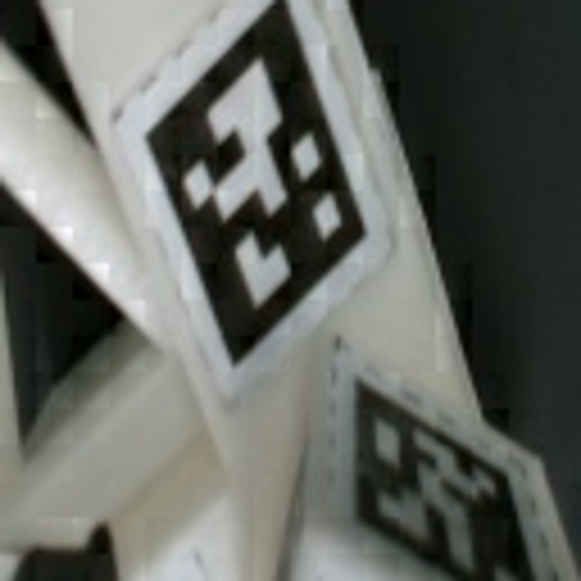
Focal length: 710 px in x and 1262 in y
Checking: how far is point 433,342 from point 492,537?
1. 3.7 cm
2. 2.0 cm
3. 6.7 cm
2
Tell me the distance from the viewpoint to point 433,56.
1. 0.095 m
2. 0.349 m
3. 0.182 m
3
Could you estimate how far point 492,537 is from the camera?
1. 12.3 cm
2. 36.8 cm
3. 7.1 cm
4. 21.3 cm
3
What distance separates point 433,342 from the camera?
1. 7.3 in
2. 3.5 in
2
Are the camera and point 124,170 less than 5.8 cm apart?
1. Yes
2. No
2
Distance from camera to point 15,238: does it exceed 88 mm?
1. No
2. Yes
2
